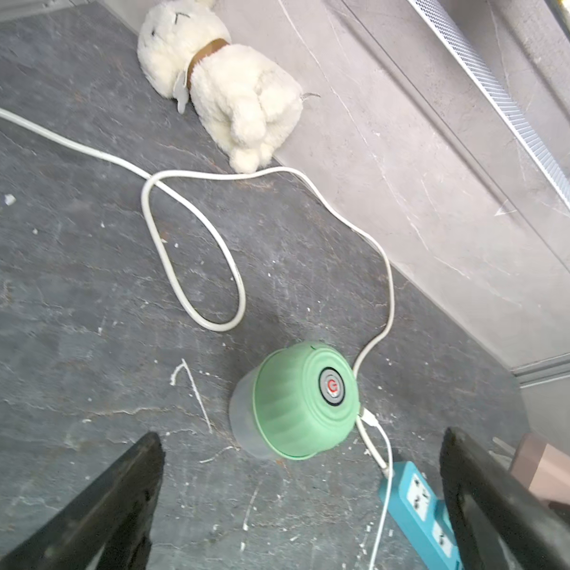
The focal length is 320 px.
Operator: in the frame, does the teal power strip sit left or right of the mint green grinder?
Robot: Right.
Operator: Is the mint green grinder a place that the teal power strip reaches by moving closer to the camera or farther from the camera?
Robot: Closer.
Operator: Vertically in the frame, which direction is the teal power strip from the mint green grinder: down or up?
Robot: Down.
